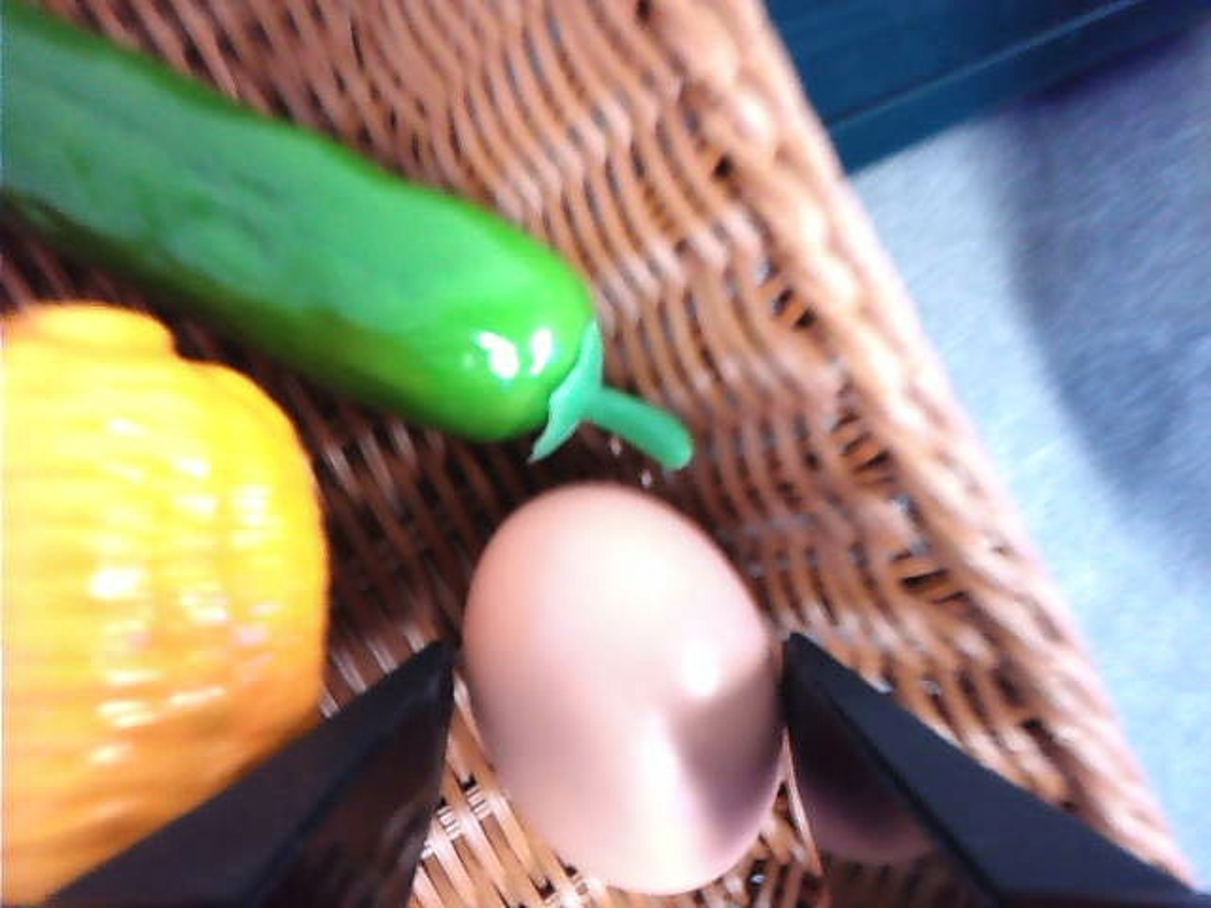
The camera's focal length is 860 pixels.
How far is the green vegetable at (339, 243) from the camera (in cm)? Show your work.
True size ~ 2.8 cm
Edge pixels: (286, 360), (374, 167)
Size in pixels = sqrt((374 - 286)**2 + (360 - 167)**2) = 212 px
Distance from the camera = focal length * true size / size in pixels = 860 * 2.8 / 212 = 11.4 cm
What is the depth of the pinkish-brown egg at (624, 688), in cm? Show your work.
True size ~ 4.1 cm
Edge pixels: (473, 704), (775, 673)
Size in pixels = sqrt((775 - 473)**2 + (704 - 673)**2) = 304 px
Distance from the camera = focal length * true size / size in pixels = 860 * 4.1 / 304 = 11.6 cm
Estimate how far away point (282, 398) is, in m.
0.139
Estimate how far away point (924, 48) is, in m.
0.189
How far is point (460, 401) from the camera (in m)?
0.115
